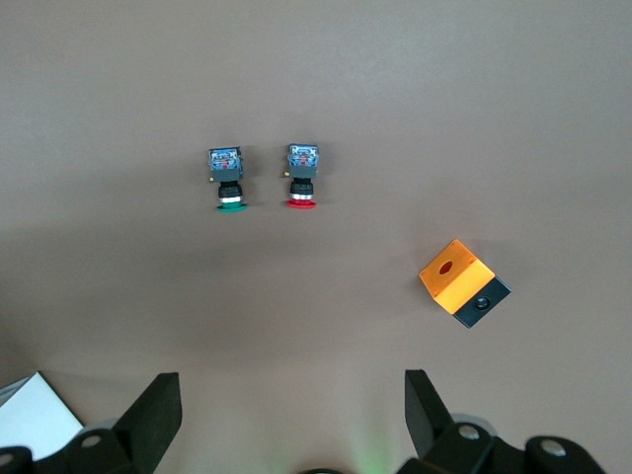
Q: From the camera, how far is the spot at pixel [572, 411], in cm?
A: About 61.8 cm.
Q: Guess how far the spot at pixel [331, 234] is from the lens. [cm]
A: About 51.3 cm.
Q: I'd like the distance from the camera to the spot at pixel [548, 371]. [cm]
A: About 59.1 cm.
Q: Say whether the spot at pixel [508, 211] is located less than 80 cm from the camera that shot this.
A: Yes.
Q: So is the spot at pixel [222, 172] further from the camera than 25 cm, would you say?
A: Yes.
